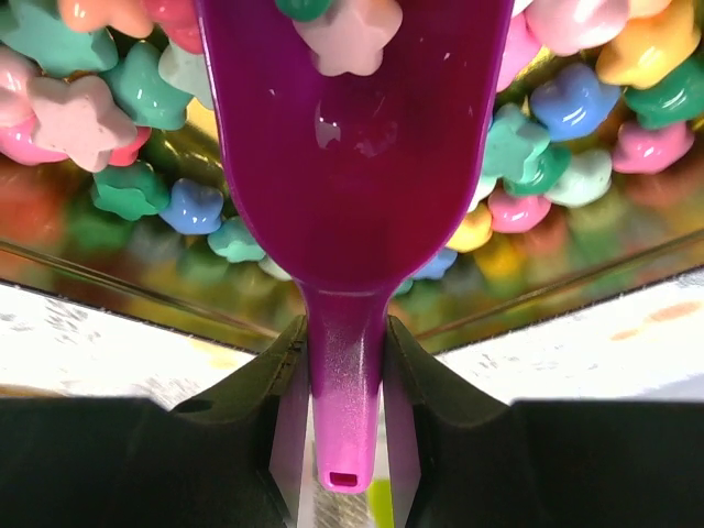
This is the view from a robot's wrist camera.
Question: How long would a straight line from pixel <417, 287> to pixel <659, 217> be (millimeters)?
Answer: 86 millimeters

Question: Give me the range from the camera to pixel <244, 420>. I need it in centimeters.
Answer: 6.2 centimeters

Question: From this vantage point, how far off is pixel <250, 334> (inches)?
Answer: 7.1 inches

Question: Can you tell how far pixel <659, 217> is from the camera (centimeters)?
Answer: 12.7 centimeters

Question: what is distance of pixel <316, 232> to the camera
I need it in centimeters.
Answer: 10.4 centimeters

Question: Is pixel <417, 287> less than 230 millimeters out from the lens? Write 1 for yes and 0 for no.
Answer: 1

